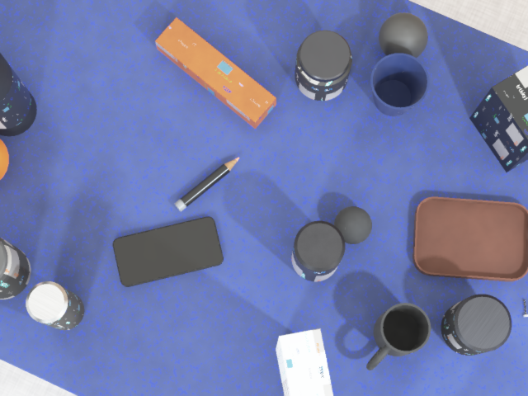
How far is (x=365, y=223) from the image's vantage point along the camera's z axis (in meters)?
1.431

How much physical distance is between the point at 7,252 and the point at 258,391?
1.264 feet

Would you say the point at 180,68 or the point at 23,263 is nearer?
the point at 23,263

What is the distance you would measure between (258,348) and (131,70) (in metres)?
0.439

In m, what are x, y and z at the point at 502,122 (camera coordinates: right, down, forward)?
(0.316, -0.100, 1.394)

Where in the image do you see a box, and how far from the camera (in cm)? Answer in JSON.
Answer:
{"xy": [215, 73], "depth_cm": 148.2}

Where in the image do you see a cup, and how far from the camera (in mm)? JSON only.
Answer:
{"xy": [398, 83], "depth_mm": 1514}

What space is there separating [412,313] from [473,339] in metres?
0.109

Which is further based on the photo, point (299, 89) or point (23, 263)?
point (299, 89)

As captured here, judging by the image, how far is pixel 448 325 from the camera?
138.8cm

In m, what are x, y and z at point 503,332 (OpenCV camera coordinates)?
(0.305, 0.172, 1.340)

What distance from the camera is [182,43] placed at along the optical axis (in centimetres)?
149.1

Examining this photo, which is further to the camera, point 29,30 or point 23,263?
point 29,30

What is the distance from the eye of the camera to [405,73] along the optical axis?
148.9 centimetres

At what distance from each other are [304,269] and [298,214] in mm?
132

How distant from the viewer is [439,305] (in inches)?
57.35

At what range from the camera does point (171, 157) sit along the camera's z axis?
1.497 metres

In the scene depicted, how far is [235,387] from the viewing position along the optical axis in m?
1.435

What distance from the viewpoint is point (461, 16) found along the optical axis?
227.6cm
